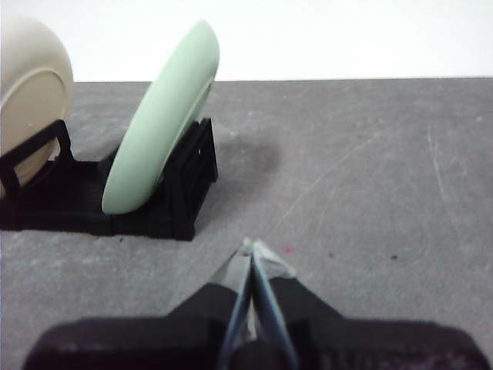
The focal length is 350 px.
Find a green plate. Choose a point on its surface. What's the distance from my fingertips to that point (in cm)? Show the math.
Where the fingertips would meet: pixel (252, 250), depth ~ 13.4 cm
Green plate: pixel (158, 127), depth ~ 24.4 cm
Ahead = object depth - fingertip depth = 24.4 - 13.4 = 11.0 cm
Right of the fingertips ~ -6.6 cm
Down from the fingertips ~ -6.6 cm
Distance = sqrt(ahead**2 + right**2 + down**2) = sqrt(11.0**2 + (-6.6)**2 + (-6.6)**2) = 14.4 cm
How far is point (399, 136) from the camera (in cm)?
48.8
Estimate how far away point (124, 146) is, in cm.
23.8
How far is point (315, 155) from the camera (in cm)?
45.6
